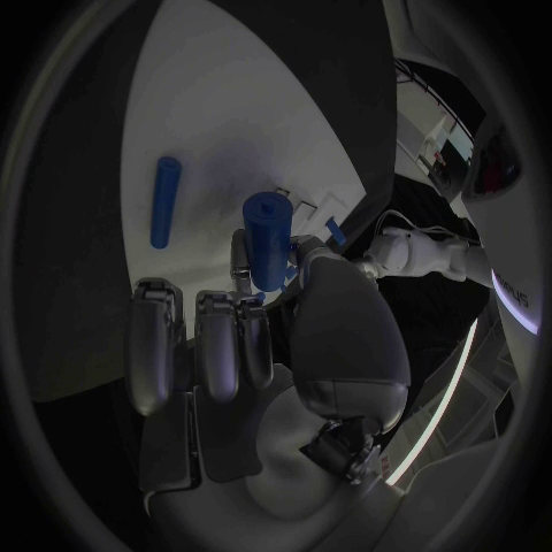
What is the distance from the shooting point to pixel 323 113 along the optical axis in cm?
9.9

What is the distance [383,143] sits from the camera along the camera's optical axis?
7.36 inches

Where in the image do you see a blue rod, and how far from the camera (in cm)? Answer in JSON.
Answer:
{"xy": [166, 202], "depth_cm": 7.3}

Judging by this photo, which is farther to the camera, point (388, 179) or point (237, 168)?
point (388, 179)

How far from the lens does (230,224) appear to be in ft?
0.462

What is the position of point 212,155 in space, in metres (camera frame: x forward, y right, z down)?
(0.083, -0.038, -0.061)

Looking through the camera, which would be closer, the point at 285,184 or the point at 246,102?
the point at 246,102

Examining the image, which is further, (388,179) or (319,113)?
(388,179)

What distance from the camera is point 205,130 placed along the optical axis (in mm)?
69

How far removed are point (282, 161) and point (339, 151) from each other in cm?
8.5

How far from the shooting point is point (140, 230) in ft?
0.283

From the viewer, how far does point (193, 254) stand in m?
0.140

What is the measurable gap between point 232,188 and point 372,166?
0.877 ft

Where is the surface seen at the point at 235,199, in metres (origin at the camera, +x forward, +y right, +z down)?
(0.121, -0.030, -0.051)

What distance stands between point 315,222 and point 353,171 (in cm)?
9.3

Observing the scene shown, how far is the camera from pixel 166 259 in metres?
0.121

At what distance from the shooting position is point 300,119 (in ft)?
0.309

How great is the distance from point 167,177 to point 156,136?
0.066ft
